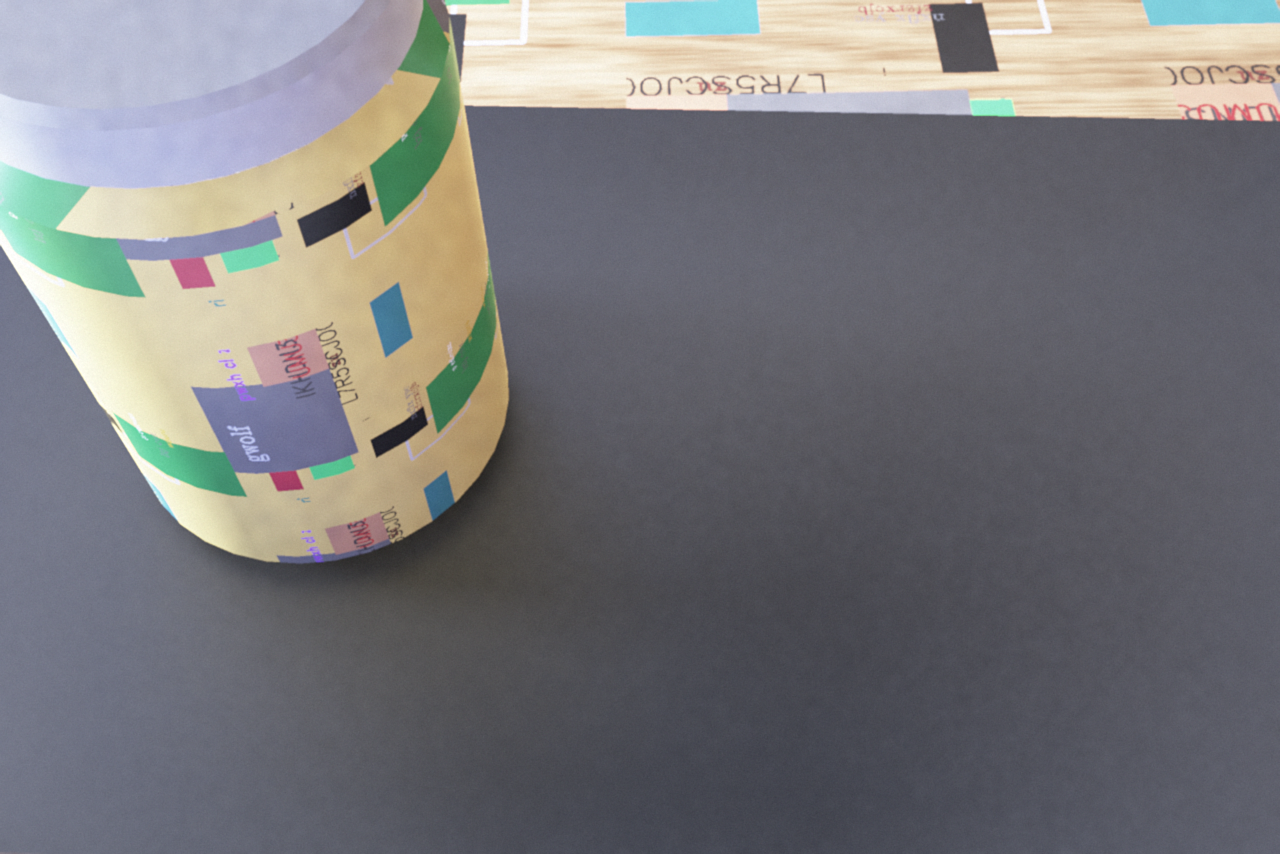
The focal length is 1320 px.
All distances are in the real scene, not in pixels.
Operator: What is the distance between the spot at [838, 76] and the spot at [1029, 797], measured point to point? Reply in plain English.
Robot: Roughly 0.600 meters.
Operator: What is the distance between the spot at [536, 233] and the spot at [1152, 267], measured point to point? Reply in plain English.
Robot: Roughly 0.152 meters.
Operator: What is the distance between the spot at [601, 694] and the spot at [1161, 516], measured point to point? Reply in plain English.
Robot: Roughly 0.127 meters.
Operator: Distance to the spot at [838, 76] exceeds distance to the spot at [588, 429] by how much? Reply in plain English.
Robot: Looks like 0.482 meters.
